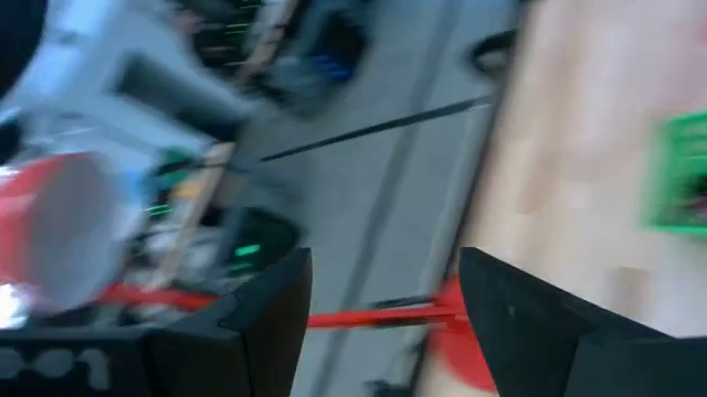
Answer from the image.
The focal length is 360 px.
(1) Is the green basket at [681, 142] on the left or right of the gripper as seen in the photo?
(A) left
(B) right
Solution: B
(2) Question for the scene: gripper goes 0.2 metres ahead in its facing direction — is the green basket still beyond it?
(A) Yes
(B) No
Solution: A
